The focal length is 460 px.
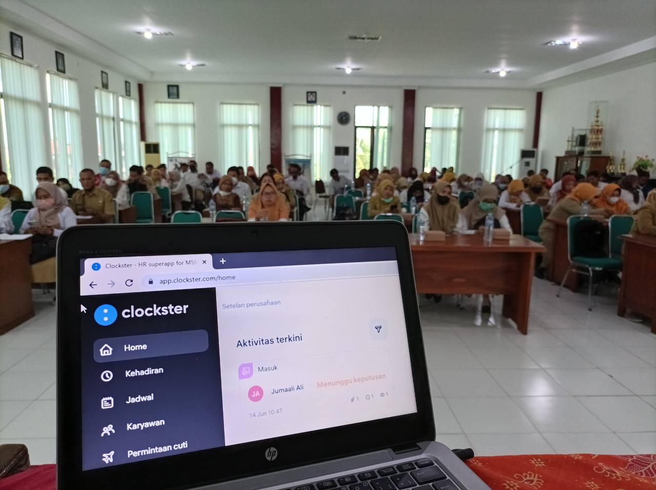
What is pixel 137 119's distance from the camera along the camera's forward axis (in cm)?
1351

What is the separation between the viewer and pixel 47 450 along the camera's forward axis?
7.02 feet

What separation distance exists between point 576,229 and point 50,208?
17.7ft

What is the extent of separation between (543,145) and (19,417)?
48.9 feet

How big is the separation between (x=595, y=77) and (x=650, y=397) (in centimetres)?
1097

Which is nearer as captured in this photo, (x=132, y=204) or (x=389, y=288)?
(x=389, y=288)

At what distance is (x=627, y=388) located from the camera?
299 centimetres

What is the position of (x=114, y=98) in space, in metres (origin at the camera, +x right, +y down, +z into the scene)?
(-5.48, -3.77, 11.76)

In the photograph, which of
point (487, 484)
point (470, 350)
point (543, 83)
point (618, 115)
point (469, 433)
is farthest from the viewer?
point (543, 83)

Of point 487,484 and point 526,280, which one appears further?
point 526,280

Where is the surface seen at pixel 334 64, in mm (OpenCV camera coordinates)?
(161, -4533, 11500)

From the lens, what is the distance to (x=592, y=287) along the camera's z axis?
537 cm

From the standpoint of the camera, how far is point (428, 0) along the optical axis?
21.1 feet

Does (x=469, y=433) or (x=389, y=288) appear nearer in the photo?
(x=389, y=288)

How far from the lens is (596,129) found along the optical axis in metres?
10.8

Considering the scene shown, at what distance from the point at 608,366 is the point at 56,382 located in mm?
3714

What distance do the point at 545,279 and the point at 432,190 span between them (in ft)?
7.43

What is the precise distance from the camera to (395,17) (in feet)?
23.8

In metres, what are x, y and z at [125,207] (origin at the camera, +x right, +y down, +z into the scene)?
(-2.98, -0.56, 6.76)

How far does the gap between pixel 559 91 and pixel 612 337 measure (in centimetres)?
1147

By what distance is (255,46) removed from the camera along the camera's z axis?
9523 mm

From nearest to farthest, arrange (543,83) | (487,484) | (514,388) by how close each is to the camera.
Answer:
(487,484)
(514,388)
(543,83)

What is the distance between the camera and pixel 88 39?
9.16 meters
